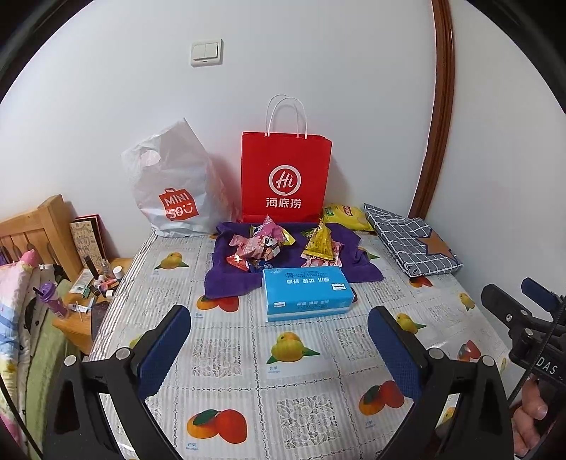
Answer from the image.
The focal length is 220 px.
Query: which is tinier in reality, the blue tissue pack or the white plastic bag seen at 177,187?
Result: The blue tissue pack
Query: Is the blue tissue pack to the right of the grey checked cloth seen at 399,232 or to the left of it, in the image?
Result: Left
Query: When the yellow chip bag seen at 348,216 is the comparison point, does the purple towel seen at 225,280 sit farther from the camera or closer to it?
Result: Closer
Query: The yellow chip bag seen at 348,216: which way does the white plastic bag seen at 177,187 have to move to get there, right or left?
Result: Right
Query: The grey checked cloth seen at 399,232 stays put; if you carried the red paper bag seen at 283,168 there, would you move it right or left across the image?
Result: Right
Query: If the robot picked up the yellow chip bag seen at 348,216 and carried it to the blue tissue pack, would that object end up farther from the camera or closer to it than where it started?
Result: Closer
Query: Which way must the purple towel seen at 225,280 move to reach the yellow chip bag seen at 348,216, left or right?
Result: Right
Query: To reach the blue tissue pack, which vertical direction in the picture must the yellow chip bag seen at 348,216 travel?
Result: Down
